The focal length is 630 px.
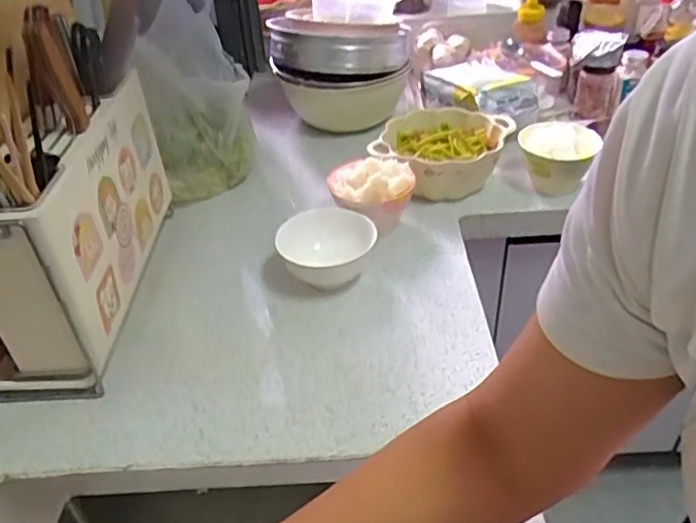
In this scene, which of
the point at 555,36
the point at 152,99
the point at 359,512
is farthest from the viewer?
the point at 555,36

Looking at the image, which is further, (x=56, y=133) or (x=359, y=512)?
(x=56, y=133)

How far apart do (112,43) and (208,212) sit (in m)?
0.299

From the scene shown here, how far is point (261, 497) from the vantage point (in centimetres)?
60.4

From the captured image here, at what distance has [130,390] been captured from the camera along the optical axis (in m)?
0.711

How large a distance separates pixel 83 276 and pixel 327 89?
1.870ft

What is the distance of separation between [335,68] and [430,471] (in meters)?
0.803

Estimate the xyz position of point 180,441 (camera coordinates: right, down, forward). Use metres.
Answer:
(-0.169, 0.182, 0.635)

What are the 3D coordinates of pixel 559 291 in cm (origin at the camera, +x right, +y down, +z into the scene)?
(10.6, 1.5, 31.5)

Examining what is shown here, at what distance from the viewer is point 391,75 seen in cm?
109.0

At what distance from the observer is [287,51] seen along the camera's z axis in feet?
3.412

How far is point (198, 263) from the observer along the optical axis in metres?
0.886

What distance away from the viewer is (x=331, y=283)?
789 mm

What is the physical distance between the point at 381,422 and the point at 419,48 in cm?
83.2

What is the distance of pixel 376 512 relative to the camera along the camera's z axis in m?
0.379

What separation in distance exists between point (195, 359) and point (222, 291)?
0.118 meters

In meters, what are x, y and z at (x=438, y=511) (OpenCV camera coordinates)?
(0.055, 0.151, 0.380)

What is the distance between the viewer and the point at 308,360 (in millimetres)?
702

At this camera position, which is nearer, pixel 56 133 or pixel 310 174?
pixel 56 133

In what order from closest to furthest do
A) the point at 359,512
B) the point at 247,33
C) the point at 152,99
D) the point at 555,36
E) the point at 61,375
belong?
the point at 359,512, the point at 61,375, the point at 152,99, the point at 247,33, the point at 555,36

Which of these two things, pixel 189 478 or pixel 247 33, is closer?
pixel 189 478

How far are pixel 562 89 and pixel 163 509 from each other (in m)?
1.005

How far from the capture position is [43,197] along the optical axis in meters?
0.566
